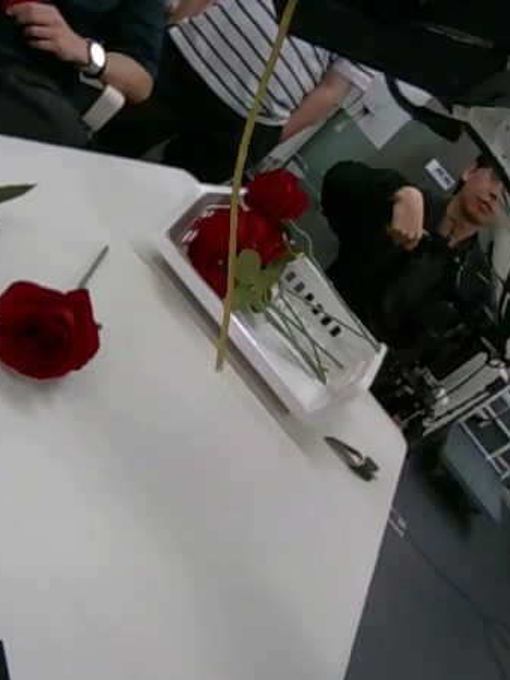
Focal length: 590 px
Operator: Which is nearer to the camera, would you say: the spot at (376, 89) or the spot at (255, 406)? Answer in a sentence.
Robot: In the depth comparison of the spot at (376, 89) and the spot at (255, 406), the closer one is the spot at (255, 406).
Operator: The spot at (8, 113) or the spot at (426, 465): which one is nearer the camera? Answer in a sentence.
Robot: When the spot at (8, 113) and the spot at (426, 465) are compared by distance to the camera, the closer is the spot at (8, 113).
Operator: For this image, determine the depth of the spot at (23, 297). Report lengths in cm. Tell me briefly.
Robot: The spot at (23, 297) sits 48.5 centimeters from the camera.
Operator: What distance separates the spot at (42, 512) from the camera in cm? Answer in a sentence.
Robot: The distance between the lens and the spot at (42, 512) is 43.7 centimeters.
Operator: Tell me the distance from the viewpoint to the spot at (122, 650). Report lengths in cm. Tell me briefly.
Robot: The depth at the spot at (122, 650) is 40.8 centimeters.
Operator: What's the spatial distance between the spot at (8, 113) and the spot at (426, 465) in cm? Answer in a sentence.
Robot: The spot at (426, 465) lies at a distance from the spot at (8, 113) of about 323.3 centimeters.
